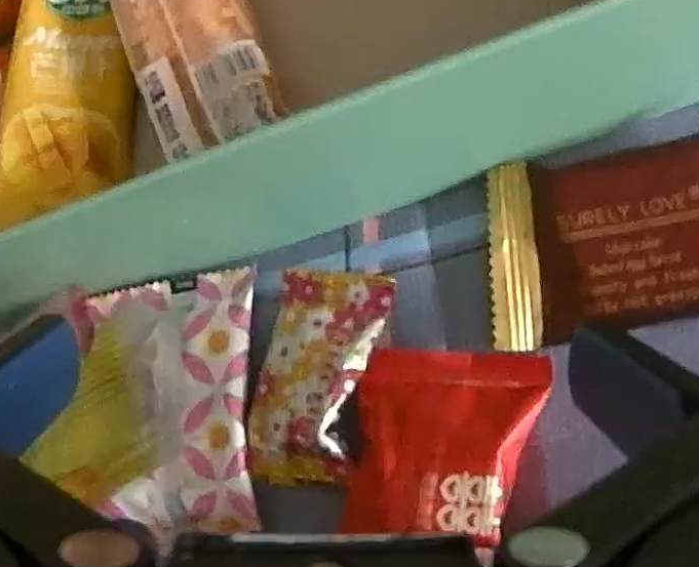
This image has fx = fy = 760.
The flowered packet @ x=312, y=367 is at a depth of 19.2 cm.
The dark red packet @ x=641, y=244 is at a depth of 17.1 cm.
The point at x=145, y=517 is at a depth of 19.9 cm.
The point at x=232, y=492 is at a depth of 18.8 cm.
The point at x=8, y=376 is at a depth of 10.5 cm.
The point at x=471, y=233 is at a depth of 19.8 cm.
